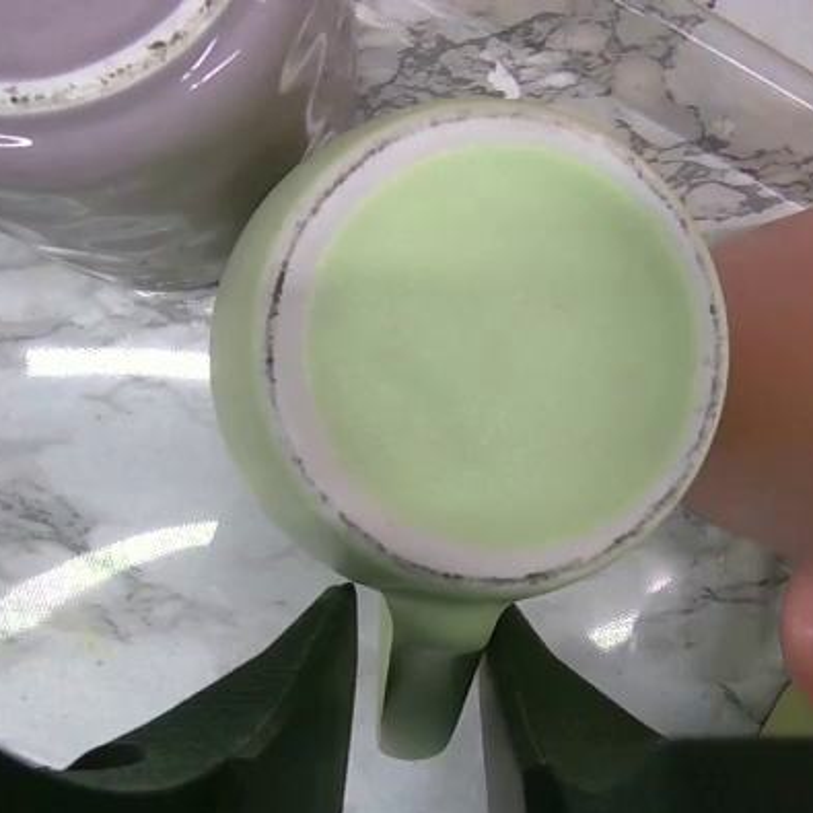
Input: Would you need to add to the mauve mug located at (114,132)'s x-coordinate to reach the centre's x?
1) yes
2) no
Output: 1
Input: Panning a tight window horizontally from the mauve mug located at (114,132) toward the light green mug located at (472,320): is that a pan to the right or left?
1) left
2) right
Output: 2
